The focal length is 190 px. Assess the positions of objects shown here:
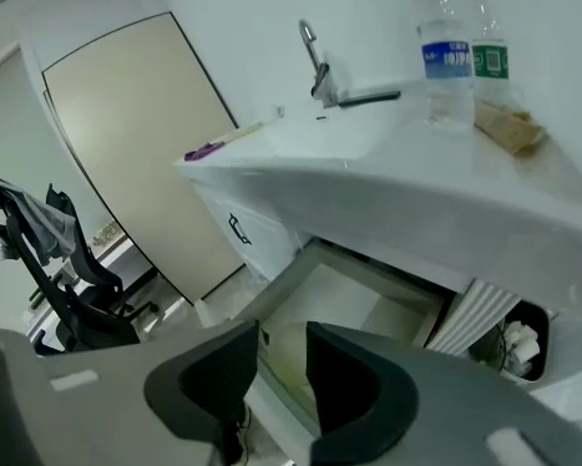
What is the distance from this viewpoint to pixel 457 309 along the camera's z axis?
6.15 inches

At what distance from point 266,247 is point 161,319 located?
4.382ft

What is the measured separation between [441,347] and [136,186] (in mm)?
1336

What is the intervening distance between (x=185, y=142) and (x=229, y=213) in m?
0.698

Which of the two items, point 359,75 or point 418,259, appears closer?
point 418,259

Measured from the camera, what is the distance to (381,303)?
0.290 m

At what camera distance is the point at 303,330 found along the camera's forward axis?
12.08 inches

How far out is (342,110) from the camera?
0.452m

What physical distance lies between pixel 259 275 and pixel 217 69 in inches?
48.99

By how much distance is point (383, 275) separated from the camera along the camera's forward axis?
0.275 meters

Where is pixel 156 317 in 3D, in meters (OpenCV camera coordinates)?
(-1.098, 0.691, 1.276)

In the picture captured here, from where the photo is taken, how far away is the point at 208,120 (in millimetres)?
977

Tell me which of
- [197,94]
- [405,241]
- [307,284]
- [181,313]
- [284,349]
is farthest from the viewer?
[181,313]

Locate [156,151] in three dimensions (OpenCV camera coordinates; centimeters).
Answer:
(-75.1, -45.6, 87.3)

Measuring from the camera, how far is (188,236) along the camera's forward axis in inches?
42.18

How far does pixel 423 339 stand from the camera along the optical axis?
0.618 ft

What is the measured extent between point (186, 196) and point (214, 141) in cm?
43.0

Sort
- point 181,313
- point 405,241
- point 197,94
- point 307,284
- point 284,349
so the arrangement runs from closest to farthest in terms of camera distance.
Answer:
point 405,241, point 284,349, point 307,284, point 197,94, point 181,313

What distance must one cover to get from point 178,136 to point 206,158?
0.491m

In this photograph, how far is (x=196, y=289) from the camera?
116.7 centimetres

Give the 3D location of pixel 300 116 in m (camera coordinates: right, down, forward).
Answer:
(0.036, -0.410, 0.602)

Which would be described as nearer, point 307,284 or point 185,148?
point 307,284
